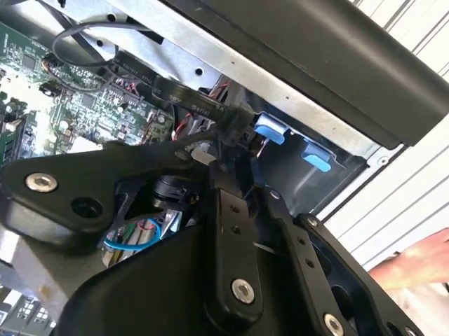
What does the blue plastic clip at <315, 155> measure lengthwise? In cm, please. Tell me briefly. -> Approximately 1.5cm.
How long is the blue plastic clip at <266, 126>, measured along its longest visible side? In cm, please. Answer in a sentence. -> That's around 1.6cm.
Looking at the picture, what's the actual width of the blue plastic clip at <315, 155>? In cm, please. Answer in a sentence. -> My estimate is 1.0cm.
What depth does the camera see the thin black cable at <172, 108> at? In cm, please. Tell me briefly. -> 28.3cm.
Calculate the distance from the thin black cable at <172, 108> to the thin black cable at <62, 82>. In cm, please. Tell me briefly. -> About 10.7cm, straight-line.
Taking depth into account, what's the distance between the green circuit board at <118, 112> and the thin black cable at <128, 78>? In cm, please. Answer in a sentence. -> They're about 4.1cm apart.
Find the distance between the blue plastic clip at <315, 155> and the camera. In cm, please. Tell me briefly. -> Estimated at 14.6cm.
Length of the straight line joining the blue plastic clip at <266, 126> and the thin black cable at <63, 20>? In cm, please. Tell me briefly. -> Roughly 22.7cm in a straight line.
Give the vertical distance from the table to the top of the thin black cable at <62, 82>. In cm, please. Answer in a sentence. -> Its top is 1.9cm up.
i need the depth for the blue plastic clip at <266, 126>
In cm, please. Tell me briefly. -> Depth: 14.1cm.
